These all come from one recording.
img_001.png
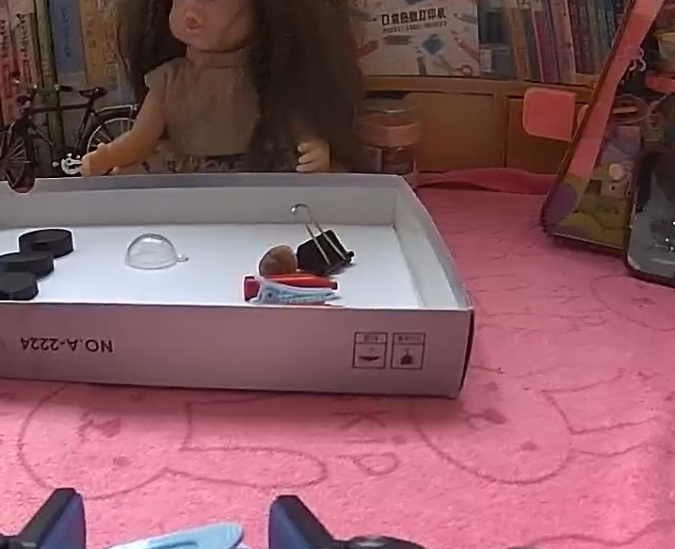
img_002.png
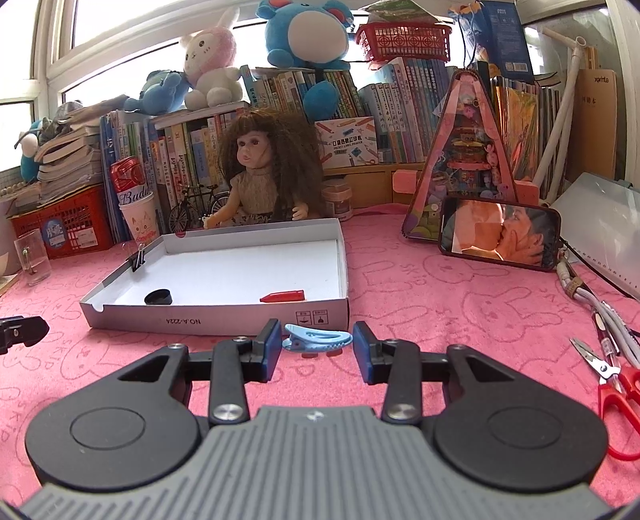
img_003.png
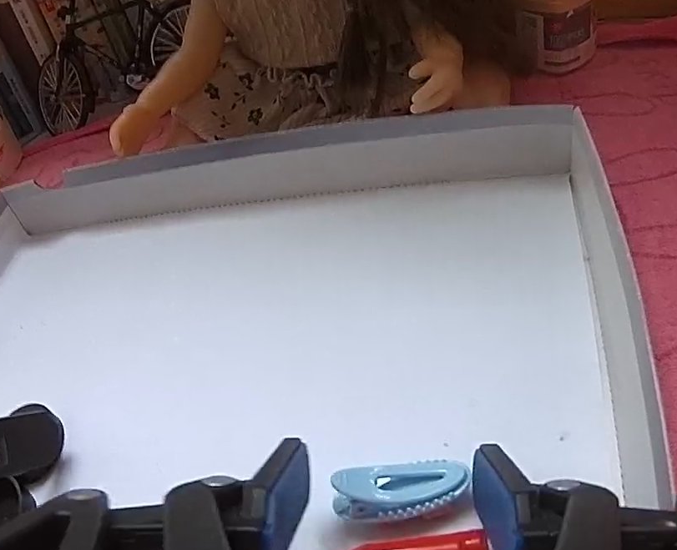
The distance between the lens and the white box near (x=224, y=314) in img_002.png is 9.8 inches.
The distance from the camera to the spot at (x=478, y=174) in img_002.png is 14.4 inches.
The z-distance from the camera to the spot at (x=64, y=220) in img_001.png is 18.3 inches.
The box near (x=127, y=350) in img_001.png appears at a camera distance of 10.0 inches.
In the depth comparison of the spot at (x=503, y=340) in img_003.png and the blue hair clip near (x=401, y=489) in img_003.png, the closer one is the blue hair clip near (x=401, y=489) in img_003.png.
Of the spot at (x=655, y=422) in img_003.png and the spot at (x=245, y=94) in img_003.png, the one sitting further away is the spot at (x=245, y=94) in img_003.png.
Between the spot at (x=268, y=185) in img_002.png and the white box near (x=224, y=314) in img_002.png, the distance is 11.7 inches.
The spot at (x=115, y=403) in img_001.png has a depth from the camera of 9.8 inches.
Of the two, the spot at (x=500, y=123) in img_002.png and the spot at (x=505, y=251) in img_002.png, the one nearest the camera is the spot at (x=505, y=251) in img_002.png.
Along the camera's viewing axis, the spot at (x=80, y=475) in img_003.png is 8.2 inches out.
